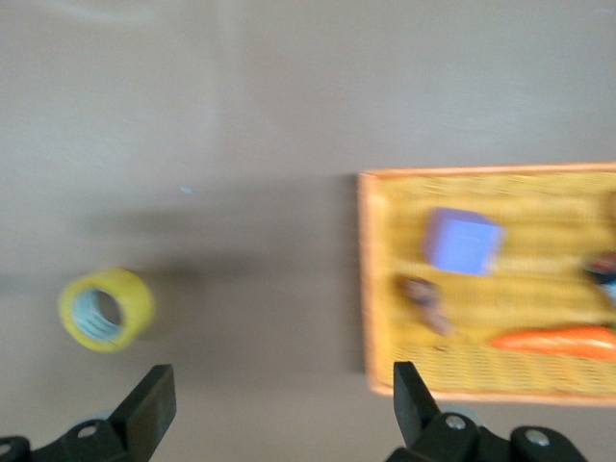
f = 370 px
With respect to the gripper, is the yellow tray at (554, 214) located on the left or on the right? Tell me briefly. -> Looks like right.
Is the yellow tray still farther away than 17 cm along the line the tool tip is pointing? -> Yes
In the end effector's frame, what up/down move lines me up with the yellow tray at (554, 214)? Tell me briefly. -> Shift 4.8 cm up.
